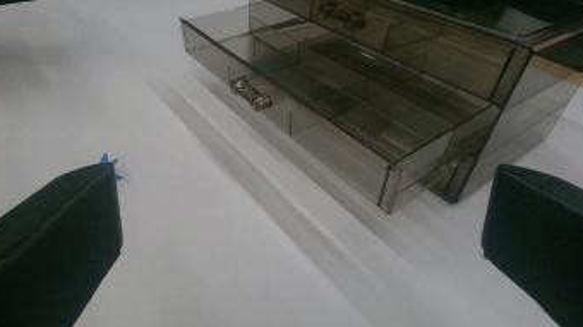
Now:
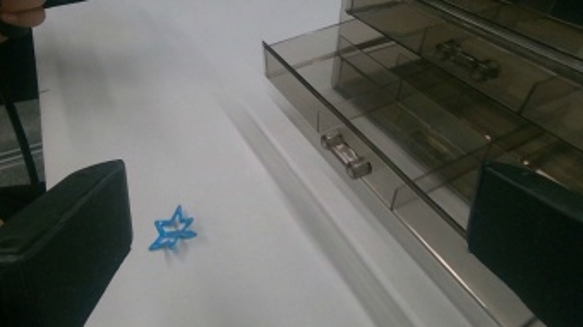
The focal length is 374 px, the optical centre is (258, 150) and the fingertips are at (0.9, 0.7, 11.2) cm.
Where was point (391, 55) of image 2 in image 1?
[300, 34]
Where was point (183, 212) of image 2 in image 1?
[109, 158]
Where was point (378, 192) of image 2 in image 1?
[277, 122]
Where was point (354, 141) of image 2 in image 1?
[257, 82]
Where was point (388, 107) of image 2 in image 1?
[291, 68]
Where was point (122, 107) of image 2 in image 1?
[53, 87]
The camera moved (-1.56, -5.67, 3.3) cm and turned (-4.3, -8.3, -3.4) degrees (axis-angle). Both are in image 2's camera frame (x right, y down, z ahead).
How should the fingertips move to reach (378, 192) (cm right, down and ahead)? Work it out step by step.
In image 1: (277, 122)
Lens distortion: small
With the camera's turn undone = (277, 122) rotated by (4.3, 8.3, 3.4) degrees = (335, 96)
Parallax in y = 96 − 192 = -96 px
Pixels from centre = 96 − 150 = -54 px
Depth = (focal length × move down − pixels from centre × move ahead) / parallax = (374 × (-5.67) − (-54) × 3.3) / (-96) = (-2120.58 − (-178.2)) / (-96) = -1942.38 / (-96) = 20.2 cm
Right of the camera = (x − centre x) × depth / focal length = (378 − 258) × 20.2 / 374 = 6.5 cm
Down from the camera = (y − centre y) × depth / focal length = (192 − 150) × 20.2 / 374 = 2.3 cm
From the fingertips = (right, down, depth) − fingertips = (6.5, 2.3, 20.2) − (0.9, 0.7, 11.2) = (5.6, 1.6, 9.0) cm
If I closed now, would that point be between the fingertips? no
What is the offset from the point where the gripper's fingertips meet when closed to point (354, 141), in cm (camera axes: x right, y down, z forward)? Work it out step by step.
In image 1: (257, 82)
Lens distortion: small
With the camera's turn undone = (257, 82) rotated by (4.3, 8.3, 3.4) degrees = (317, 53)
Parallax in y = 53 − 141 = -88 px
Pixels from centre = 53 − 150 = -97 px
Depth = (focal length × move down − pixels from centre × move ahead) / parallax = (374 × (-5.67) − (-97) × 3.3) / (-88) = (-2120.58 − (-320.1)) / (-88) = -1800.48 / (-88) = 20.5 cm
Right of the camera = (x − centre x) × depth / focal length = (354 − 258) × 20.5 / 374 = 5.3 cm
Down from the camera = (y − centre y) × depth / focal length = (141 − 150) × 20.5 / 374 = -0.5 cm
From the fingertips = (right, down, depth) − fingertips = (5.3, -0.5, 20.5) − (0.9, 0.7, 11.2) = (4.4, -1.2, 9.3) cm
If I closed now, would that point be between the fingertips? no
